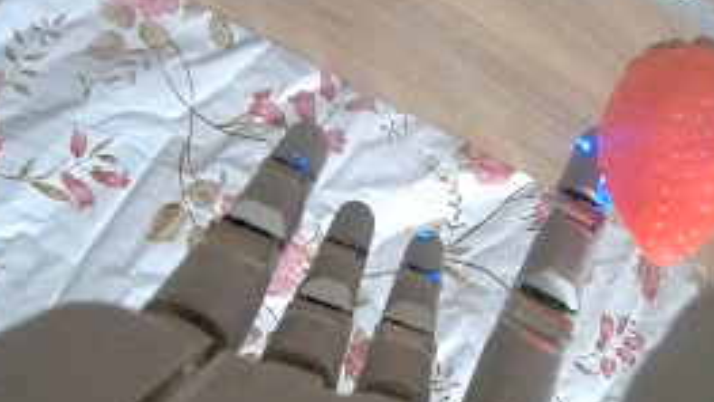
From the lens, the point at (642, 28) is about 28.0 centimetres away.
In this image, the depth of the point at (481, 335) is roughly 48.5 centimetres.
Comparing the point at (490, 52) and the point at (36, 291), the more distant object is the point at (36, 291).
The range from the camera to the point at (191, 17) is 47.6 centimetres.
The distance between the lens and the point at (156, 251) is 45.0 centimetres.
The point at (180, 183) sits 45.9 centimetres from the camera.
In the real scene, the point at (156, 251) and the point at (180, 183) are separated by 4.7 centimetres, point to point.
